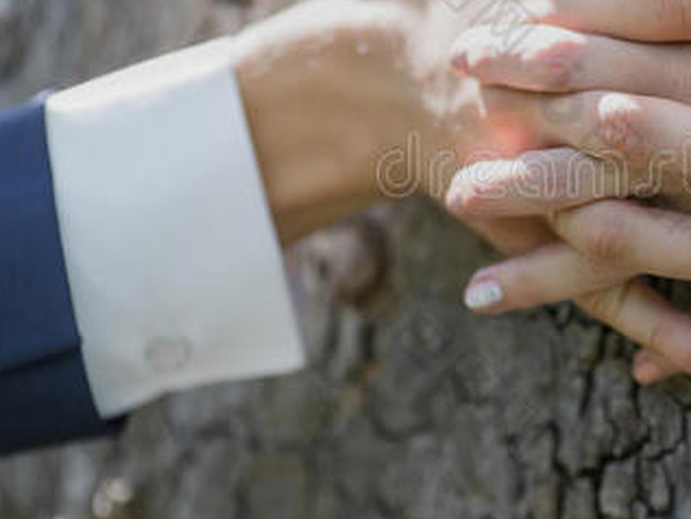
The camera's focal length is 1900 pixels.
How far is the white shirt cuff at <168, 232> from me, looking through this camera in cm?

55.8 cm

